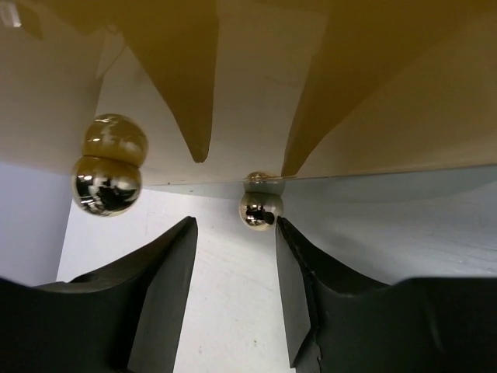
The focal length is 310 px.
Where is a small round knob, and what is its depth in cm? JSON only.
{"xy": [106, 184], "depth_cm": 9.5}
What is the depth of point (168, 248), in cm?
10.1
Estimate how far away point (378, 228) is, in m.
0.168
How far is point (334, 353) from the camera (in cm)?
6.0
